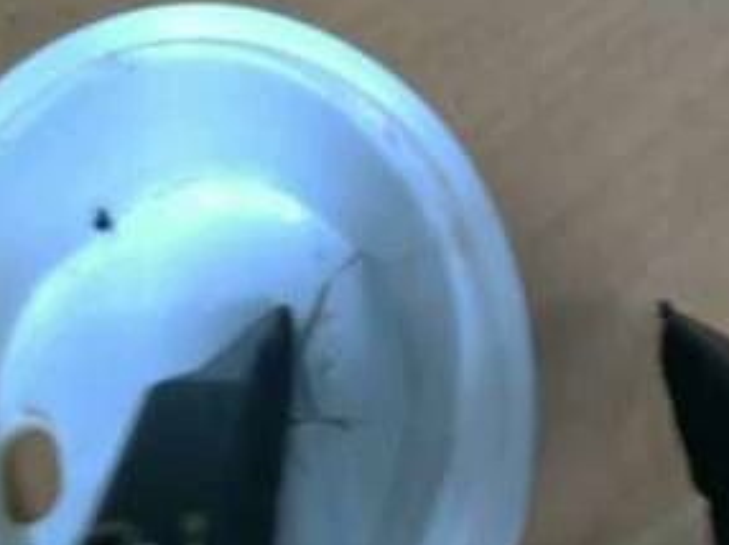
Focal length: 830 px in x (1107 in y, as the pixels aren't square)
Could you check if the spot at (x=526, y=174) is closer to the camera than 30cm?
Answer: yes
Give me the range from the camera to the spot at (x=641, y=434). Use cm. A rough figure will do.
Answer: About 13cm from the camera.
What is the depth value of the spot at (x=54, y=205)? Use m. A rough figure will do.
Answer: Its depth is about 0.13m.
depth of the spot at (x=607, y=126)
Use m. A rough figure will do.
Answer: Roughly 0.15m.
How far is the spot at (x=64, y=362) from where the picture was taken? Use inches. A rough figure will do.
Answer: 5in, roughly.
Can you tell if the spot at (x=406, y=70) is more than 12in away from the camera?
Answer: no
